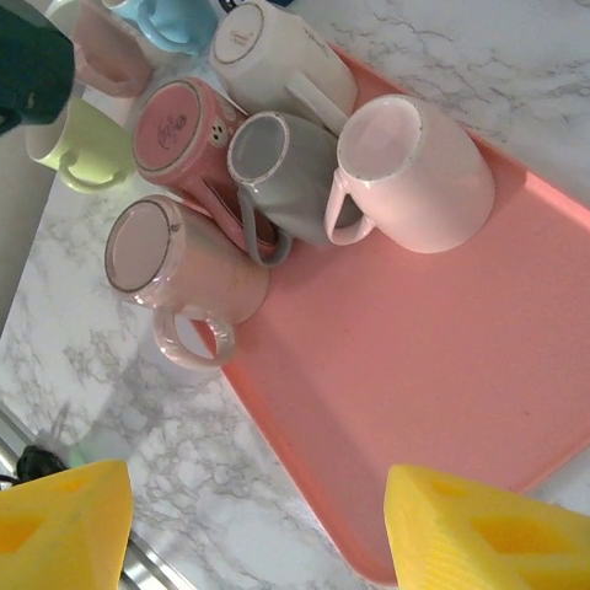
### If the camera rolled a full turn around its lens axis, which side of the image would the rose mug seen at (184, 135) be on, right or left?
left

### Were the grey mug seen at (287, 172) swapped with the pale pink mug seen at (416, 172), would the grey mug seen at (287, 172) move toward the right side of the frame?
yes

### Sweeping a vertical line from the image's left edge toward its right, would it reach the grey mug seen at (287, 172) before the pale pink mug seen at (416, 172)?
yes

